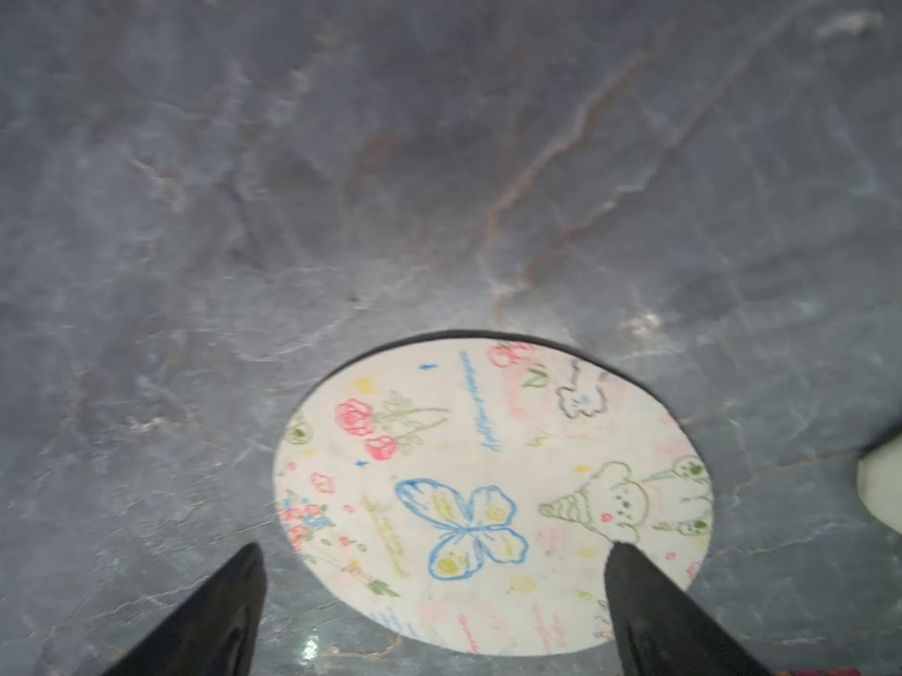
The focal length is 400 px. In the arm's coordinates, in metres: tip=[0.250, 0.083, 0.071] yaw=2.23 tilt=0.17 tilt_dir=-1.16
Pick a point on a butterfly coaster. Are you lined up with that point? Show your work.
Butterfly coaster: pixel (490, 490)
Going straight down, the gripper lands at: (460, 421)
Gap right in the picture ≈ 0.014 m
Gap up in the picture ≈ -0.029 m
Picture right, in the arm's axes = (cos(yaw), sin(yaw)) = (cos(2.23), sin(2.23)) = (-0.612, 0.790)
Picture up, in the arm's axes = (-sin(yaw), cos(yaw)) = (-0.790, -0.612)
Move = gap right × picture right + gap up × picture up = 0.014 × (-0.612, 0.790) + (-0.029) × (-0.790, -0.612) = (0.014, 0.029) m
Target = tip + move = (0.250, 0.083) + (0.014, 0.029) = (0.264, 0.112) m
Distance to move = √(0.014² + 0.029²) = 0.032 m
Lined up (within 0.02 m)? 0.032 ≥ 0.02, so no
